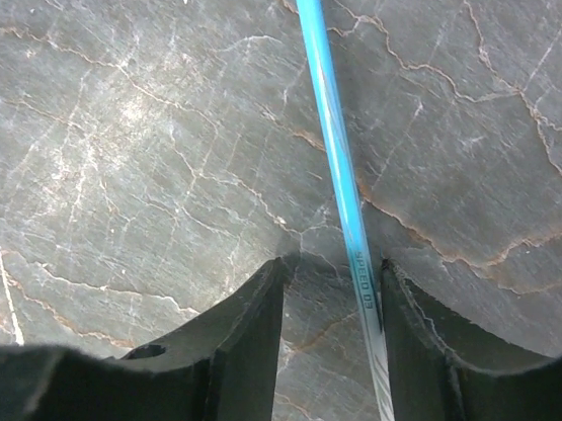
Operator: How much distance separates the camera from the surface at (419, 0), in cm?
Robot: It's 13.3 centimetres away.
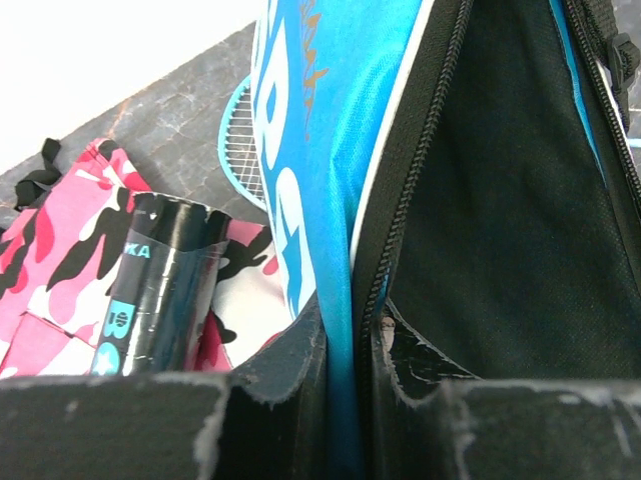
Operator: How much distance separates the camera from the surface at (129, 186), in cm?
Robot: It's 40.3 centimetres away.
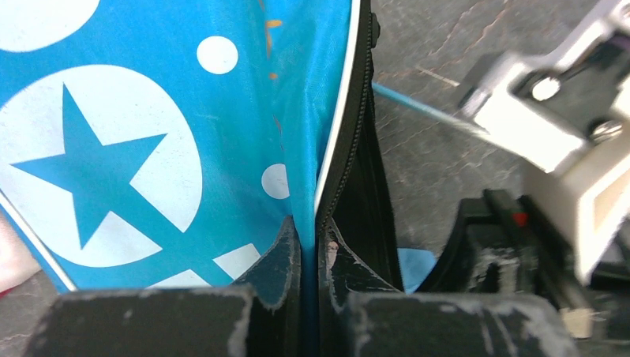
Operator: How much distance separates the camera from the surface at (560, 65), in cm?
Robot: It's 9.2 centimetres away.
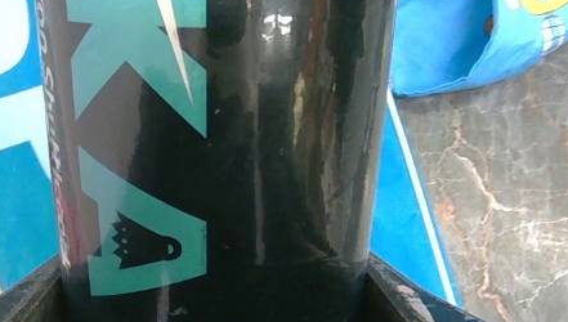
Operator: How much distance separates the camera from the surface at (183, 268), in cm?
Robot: It's 9.2 centimetres away.
